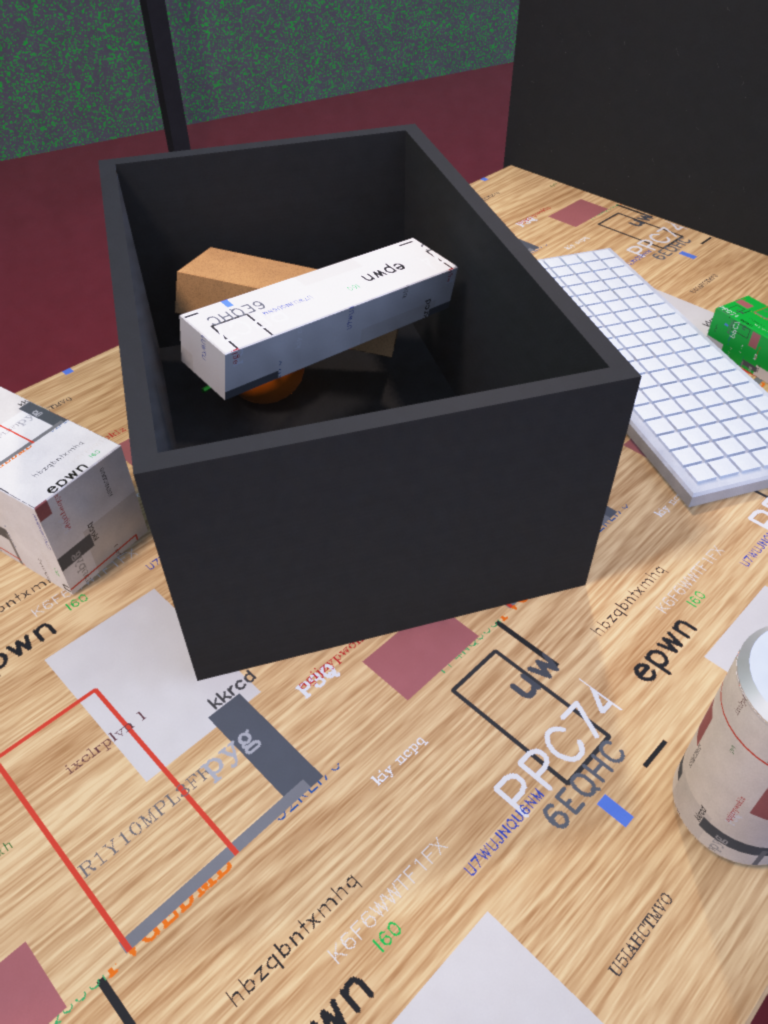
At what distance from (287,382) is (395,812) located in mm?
350

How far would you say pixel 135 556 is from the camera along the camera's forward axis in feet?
1.827

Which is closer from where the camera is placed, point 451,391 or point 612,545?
point 612,545

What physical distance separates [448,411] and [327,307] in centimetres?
16.6

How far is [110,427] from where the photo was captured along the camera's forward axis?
658 millimetres

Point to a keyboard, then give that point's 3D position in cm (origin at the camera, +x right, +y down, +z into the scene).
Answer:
(681, 383), at (25.1, -10.8, 67.2)

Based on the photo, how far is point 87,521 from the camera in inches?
20.35

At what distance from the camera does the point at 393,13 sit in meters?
3.263

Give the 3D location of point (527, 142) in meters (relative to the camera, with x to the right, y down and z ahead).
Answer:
(0.180, -0.463, 0.998)

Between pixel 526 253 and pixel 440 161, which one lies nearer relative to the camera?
pixel 526 253

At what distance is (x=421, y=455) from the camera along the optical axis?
16.10 inches

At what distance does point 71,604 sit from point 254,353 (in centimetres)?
20.7

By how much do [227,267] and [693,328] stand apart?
0.422 metres

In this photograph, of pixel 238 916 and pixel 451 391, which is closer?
pixel 238 916

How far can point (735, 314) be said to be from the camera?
703mm

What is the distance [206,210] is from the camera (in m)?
0.661

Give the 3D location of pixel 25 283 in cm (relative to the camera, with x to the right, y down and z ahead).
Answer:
(-102.0, -65.0, 226.7)

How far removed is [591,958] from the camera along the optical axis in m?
0.376
